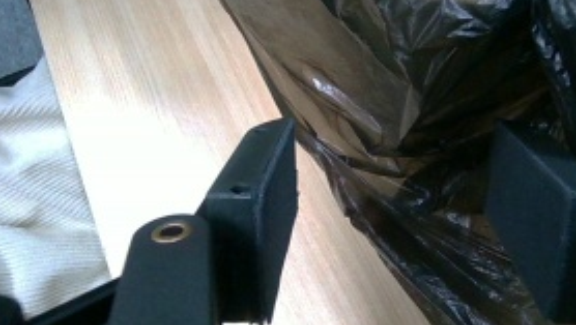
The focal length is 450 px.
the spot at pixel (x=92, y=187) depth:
24 cm
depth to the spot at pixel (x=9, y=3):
115 cm
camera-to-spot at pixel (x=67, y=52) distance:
27 cm
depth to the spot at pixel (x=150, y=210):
23 cm
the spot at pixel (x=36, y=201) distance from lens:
29 cm
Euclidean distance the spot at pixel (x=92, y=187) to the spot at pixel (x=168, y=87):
6 cm
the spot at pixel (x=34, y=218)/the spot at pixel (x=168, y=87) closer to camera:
the spot at pixel (x=168, y=87)
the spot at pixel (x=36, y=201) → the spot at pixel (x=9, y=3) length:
108 cm
